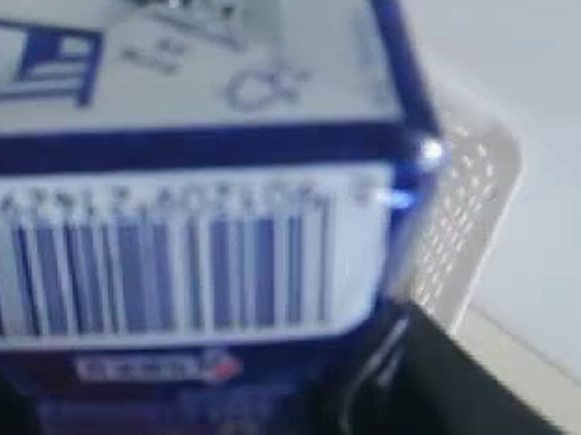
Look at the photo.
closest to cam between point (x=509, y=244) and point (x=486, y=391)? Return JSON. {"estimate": "point (x=486, y=391)"}
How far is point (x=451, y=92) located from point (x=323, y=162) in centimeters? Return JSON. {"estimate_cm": 27.5}
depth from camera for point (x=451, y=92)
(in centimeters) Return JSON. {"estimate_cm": 33.1}
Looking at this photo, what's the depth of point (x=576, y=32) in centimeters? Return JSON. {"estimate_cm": 30.3}
